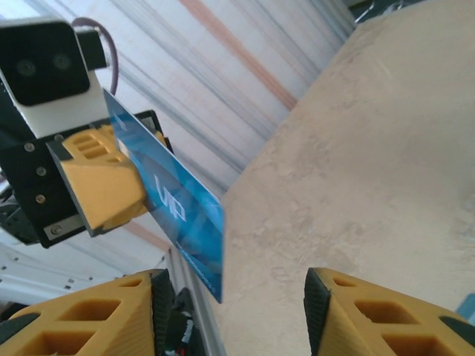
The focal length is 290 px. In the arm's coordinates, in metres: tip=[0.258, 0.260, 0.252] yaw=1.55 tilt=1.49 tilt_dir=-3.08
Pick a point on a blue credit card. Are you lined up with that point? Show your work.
Blue credit card: at (185, 209)
Where the gripper would land if lowered straight down: (237, 281)
Error right in the picture ≈ 0.000 m
Error up in the picture ≈ 0.015 m
Picture right, in the arm's axes = (cos(yaw), sin(yaw)) = (cos(1.55), sin(1.55)) = (0.021, 1.000)
Picture up, in the arm's axes = (-sin(yaw), cos(yaw)) = (-1.000, 0.021)
Move = error right × picture right + error up × picture up = 0.000 × (0.021, 1.000) + 0.015 × (-1.000, 0.021) = (-0.015, 0.000) m
Target = tip + move = (0.258, 0.260) + (-0.015, 0.000) = (0.243, 0.260) m
Distance to move = √((-0.015)² + 0.000²) = 0.015 m
Lined up (within 0.02 m)? 0.015 < 0.02, so yes
